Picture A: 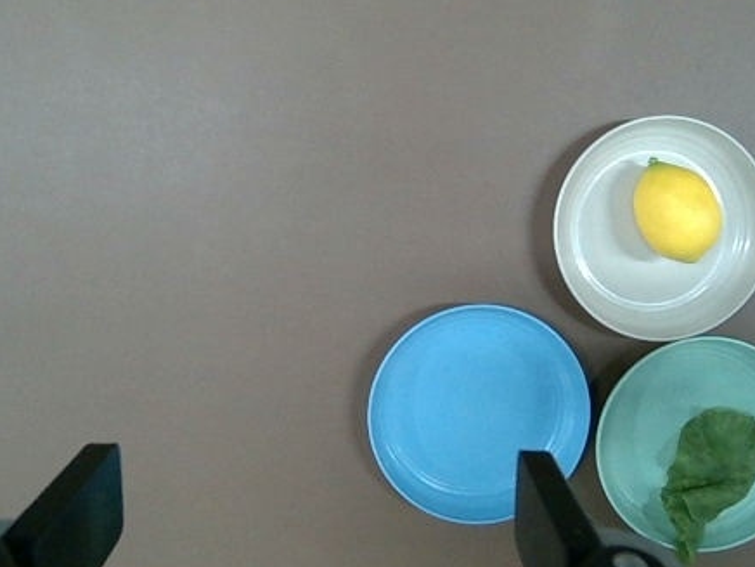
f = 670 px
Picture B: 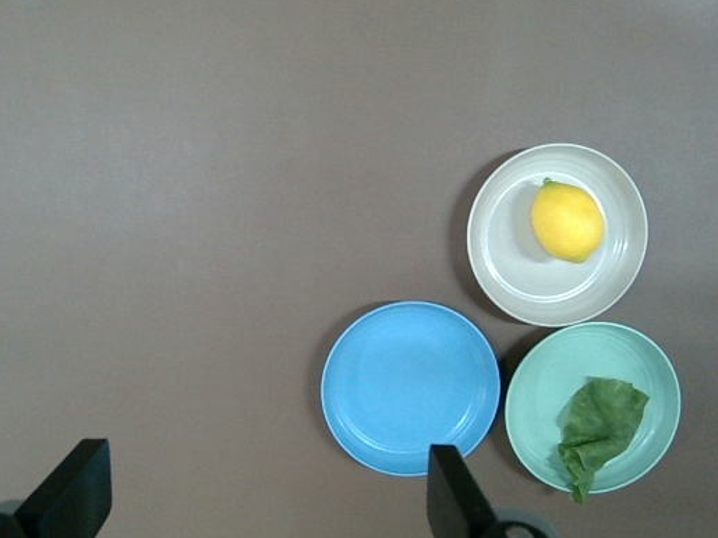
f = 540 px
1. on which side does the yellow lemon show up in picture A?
right
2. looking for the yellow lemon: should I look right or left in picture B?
right
